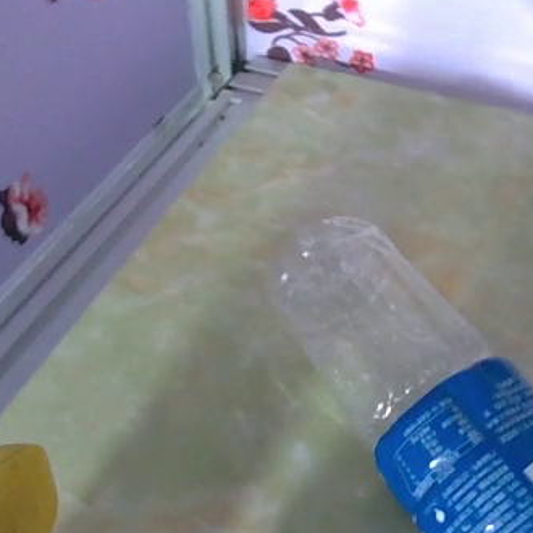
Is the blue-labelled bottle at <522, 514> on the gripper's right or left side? right
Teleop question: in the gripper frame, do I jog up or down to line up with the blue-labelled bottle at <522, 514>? down
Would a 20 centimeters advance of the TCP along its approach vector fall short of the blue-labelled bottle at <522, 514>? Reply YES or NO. NO
